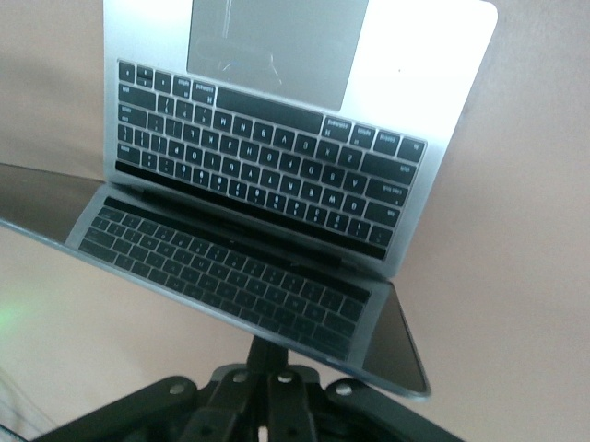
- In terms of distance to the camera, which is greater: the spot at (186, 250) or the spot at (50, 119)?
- the spot at (50, 119)
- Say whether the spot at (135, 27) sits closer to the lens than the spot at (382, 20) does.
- no
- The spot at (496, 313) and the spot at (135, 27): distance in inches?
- 15.3 inches
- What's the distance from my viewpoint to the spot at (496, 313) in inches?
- 11.8 inches
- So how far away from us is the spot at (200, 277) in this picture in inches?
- 7.3 inches
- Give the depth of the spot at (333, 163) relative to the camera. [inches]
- 11.3 inches
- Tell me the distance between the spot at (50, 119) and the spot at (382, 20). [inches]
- 13.1 inches
